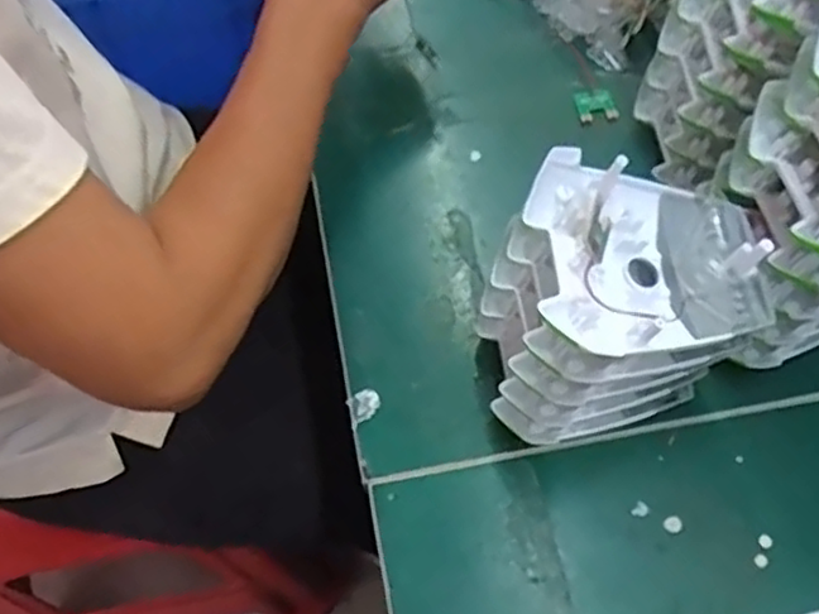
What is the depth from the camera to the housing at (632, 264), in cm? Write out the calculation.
Edges: (537, 303), (771, 303)
Real size parallel to the image plane ≈ 10.5 cm
Apparent size = 771 - 537 = 234 px
Focal length ≈ 820 px
Distance from the camera = focal length × real size / apparent size = 820 × 10.5 / 234 = 36.8 cm
